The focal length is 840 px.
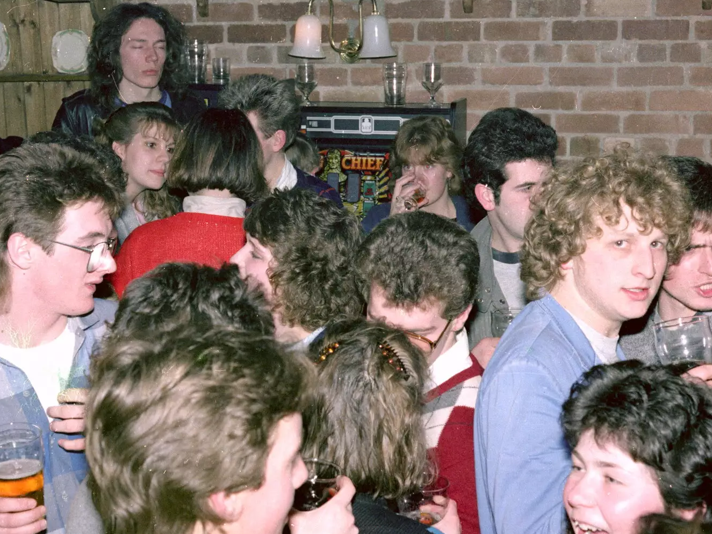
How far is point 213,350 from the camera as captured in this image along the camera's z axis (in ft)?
3.78

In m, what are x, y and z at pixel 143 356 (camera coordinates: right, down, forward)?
(-0.29, 0.12, 1.16)

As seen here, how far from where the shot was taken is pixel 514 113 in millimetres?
2957

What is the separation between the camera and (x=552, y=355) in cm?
167

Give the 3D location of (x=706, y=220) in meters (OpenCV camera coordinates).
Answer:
(0.95, -0.13, 2.23)

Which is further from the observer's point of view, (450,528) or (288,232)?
(288,232)

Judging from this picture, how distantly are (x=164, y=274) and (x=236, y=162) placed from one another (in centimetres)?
110

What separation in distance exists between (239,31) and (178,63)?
2.52ft

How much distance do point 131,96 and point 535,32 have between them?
90.8 inches

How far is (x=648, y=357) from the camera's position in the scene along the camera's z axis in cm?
231

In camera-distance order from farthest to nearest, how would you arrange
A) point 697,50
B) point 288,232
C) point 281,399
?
1. point 697,50
2. point 288,232
3. point 281,399

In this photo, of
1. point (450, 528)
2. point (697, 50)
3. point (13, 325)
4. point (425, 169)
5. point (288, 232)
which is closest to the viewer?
point (450, 528)

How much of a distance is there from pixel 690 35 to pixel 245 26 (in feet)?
8.60

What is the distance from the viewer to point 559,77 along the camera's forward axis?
4.84 metres

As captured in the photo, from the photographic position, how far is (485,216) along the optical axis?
3696 mm

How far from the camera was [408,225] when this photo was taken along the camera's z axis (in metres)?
2.07

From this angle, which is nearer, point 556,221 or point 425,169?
point 556,221

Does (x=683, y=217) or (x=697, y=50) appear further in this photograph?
(x=697, y=50)

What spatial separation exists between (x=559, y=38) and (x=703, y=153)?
105 cm

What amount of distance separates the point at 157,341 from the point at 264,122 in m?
2.68

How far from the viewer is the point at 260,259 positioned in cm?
229

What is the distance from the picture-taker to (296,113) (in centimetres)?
388

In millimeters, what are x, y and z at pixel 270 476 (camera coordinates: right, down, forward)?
(-115, 281, 1126)
